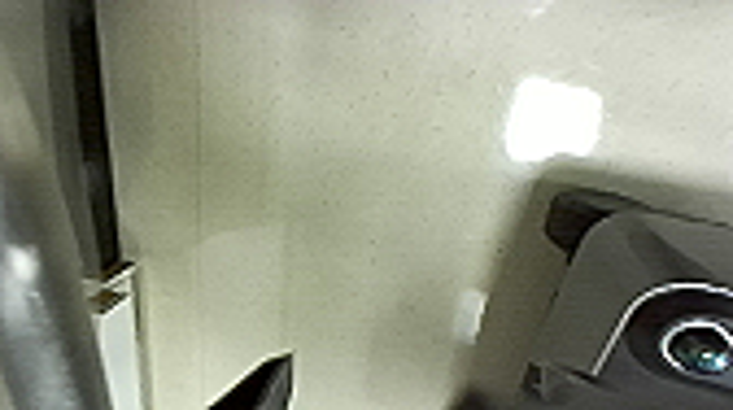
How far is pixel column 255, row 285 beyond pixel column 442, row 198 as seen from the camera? 0.147 m
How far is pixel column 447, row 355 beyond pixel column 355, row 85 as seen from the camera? 0.123 m
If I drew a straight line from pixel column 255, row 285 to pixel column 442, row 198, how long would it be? 0.429 m
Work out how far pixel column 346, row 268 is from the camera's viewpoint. 0.759 m
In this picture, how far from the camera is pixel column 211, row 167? 0.752 m
